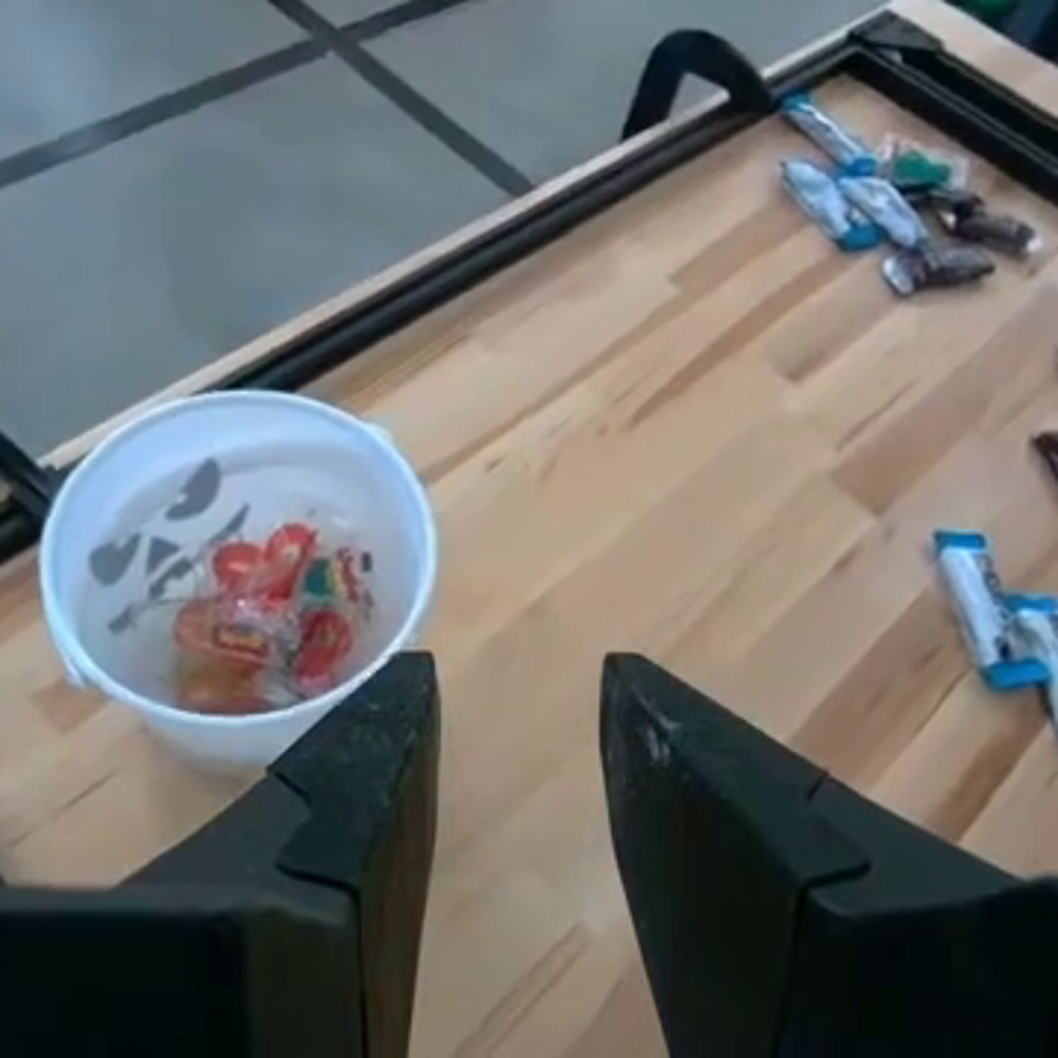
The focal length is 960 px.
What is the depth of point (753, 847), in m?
0.066
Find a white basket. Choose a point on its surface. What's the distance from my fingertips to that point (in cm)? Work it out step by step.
Where the fingertips would meet: at (528, 702), depth ~ 11.0 cm
White basket: at (263, 454), depth ~ 42.3 cm
Ahead = object depth - fingertip depth = 42.3 - 11.0 = 31.3 cm
Right of the fingertips ~ -8.9 cm
Down from the fingertips ~ -5.6 cm
Total distance = sqrt(ahead**2 + right**2 + down**2) = sqrt(31.3**2 + (-8.9)**2 + (-5.6)**2) = 33.0 cm
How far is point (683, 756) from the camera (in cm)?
7.8
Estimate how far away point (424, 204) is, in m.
1.964
